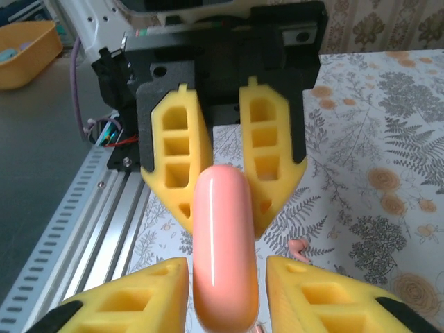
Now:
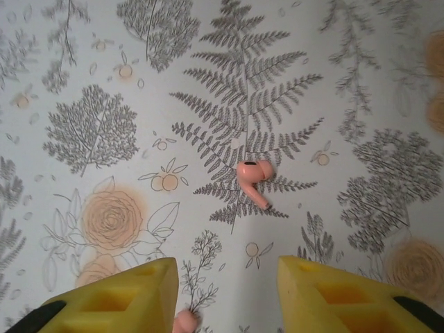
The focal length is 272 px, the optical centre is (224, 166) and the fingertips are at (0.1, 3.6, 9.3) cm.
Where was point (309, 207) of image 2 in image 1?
[334, 262]
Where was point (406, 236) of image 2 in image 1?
[398, 271]
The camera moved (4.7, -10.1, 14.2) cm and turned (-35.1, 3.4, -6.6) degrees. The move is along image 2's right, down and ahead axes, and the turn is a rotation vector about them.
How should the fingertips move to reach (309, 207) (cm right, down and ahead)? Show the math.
Match in image 1: (334, 262)
Lens distortion: small
With the camera's turn undone = (334, 262) rotated by (35.1, -3.4, 6.6) degrees = (311, 101)
Shift in y = 101 - 207 = -106 px
Pixels from centre = 101 - 166 = -65 px
Depth = (focal length × move down - pixels from centre × move ahead) / shift = (272 × (-10.1) - (-65) × 14.2) / (-106) = (-2747.2 - (-923)) / (-106) = -1824.2 / (-106) = 17.2 cm
Right of the camera = (x - centre x) × depth / focal length = (309 - 224) × 17.2 / 272 = 5.4 cm
Down from the camera = (y - centre y) × depth / focal length = (207 - 166) × 17.2 / 272 = 2.6 cm
From the fingertips = (right, down, depth) - fingertips = (5.4, 2.6, 17.2) - (0.1, 3.6, 9.3) = (5.3, -1.0, 7.9) cm
Is that point where the fingertips would close? no
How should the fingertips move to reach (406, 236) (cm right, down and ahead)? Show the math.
Match in image 1: (398, 271)
Lens distortion: small
With the camera's turn undone = (398, 271) rotated by (35.1, -3.4, 6.6) degrees = (364, 115)
Shift in y = 115 - 236 = -121 px
Pixels from centre = 115 - 166 = -51 px
Depth = (focal length × move down - pixels from centre × move ahead) / shift = (272 × (-10.1) - (-51) × 14.2) / (-121) = (-2747.2 - (-724.2)) / (-121) = -2023 / (-121) = 16.7 cm
Right of the camera ≈ 11.4 cm
Down from the camera ≈ 4.4 cm
From the fingertips = (right, down, depth) - fingertips = (11.4, 4.4, 16.7) - (0.1, 3.6, 9.3) = (11.3, 0.8, 7.4) cm
Is that point where the fingertips would close? no
